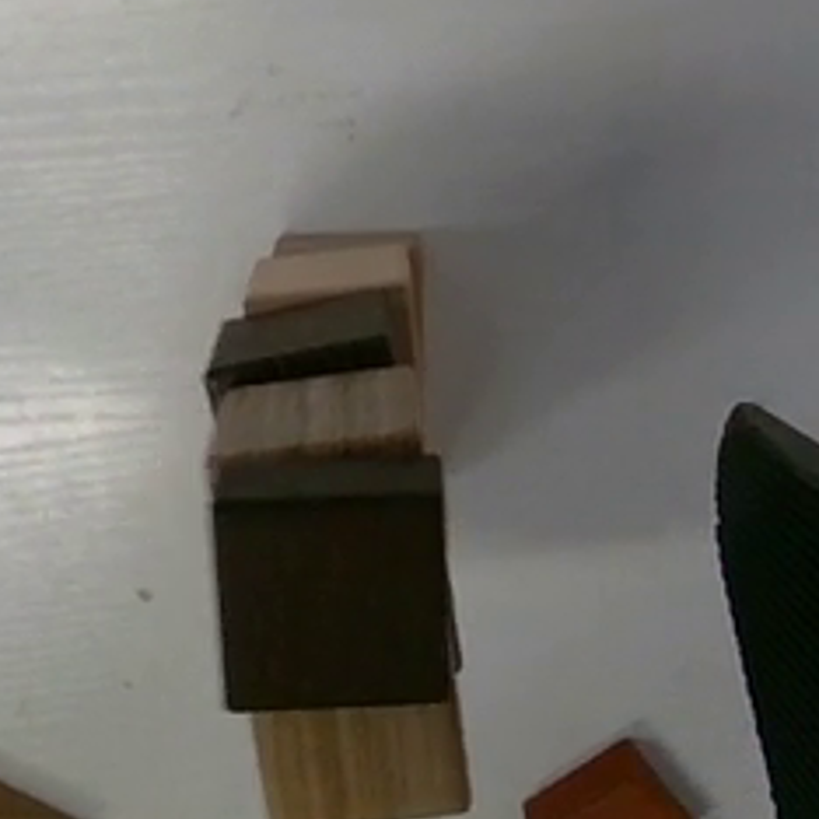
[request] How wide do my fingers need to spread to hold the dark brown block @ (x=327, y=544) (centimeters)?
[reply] 2.8 cm.
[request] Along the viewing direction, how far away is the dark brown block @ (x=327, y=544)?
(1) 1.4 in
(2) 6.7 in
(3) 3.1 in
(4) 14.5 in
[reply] (2)
